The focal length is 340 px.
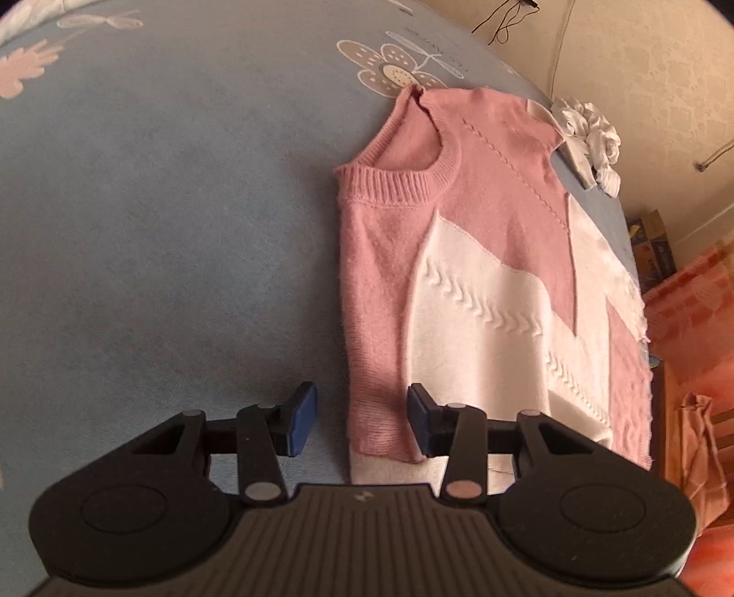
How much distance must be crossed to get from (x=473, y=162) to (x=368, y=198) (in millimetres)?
174

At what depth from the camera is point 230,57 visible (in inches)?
9.07

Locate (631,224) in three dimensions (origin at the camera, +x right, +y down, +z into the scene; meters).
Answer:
(1.370, -0.439, 1.325)

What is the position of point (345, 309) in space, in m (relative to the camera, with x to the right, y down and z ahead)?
(-0.009, 0.000, 0.172)

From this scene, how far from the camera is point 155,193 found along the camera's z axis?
15.9cm

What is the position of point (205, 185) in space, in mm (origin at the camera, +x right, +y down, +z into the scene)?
(-93, -73, 176)

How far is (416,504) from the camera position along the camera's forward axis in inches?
2.27

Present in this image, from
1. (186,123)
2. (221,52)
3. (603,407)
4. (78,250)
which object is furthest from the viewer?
(603,407)

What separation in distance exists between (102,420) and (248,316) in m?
0.089

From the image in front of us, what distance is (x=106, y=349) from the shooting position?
0.123m

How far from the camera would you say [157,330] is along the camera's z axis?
0.138m

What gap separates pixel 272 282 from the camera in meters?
0.175

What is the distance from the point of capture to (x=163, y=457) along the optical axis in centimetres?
6.6

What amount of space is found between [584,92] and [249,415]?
1.739 metres

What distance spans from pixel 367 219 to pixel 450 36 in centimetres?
71.7

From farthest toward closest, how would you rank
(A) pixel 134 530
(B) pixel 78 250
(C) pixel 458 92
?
1. (C) pixel 458 92
2. (B) pixel 78 250
3. (A) pixel 134 530

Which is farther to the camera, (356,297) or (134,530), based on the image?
(356,297)

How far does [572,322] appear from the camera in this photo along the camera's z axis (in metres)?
0.301

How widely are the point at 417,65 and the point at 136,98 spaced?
1.244 feet

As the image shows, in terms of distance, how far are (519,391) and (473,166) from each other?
21.7cm

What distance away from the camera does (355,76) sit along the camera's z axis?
30.1 centimetres

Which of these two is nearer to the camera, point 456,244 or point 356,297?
point 356,297

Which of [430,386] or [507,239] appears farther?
[507,239]
